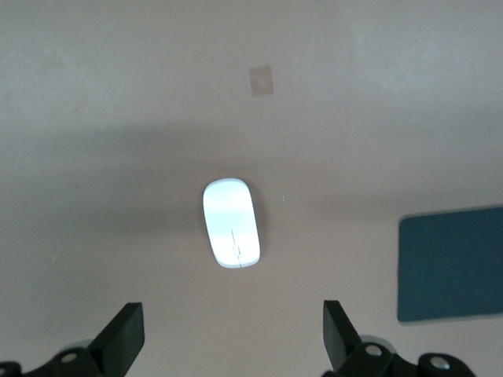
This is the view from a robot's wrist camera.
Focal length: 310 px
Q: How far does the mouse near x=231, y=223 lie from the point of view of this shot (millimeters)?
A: 361 mm
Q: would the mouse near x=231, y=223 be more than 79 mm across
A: No
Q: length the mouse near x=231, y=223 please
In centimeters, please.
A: 11.5 cm
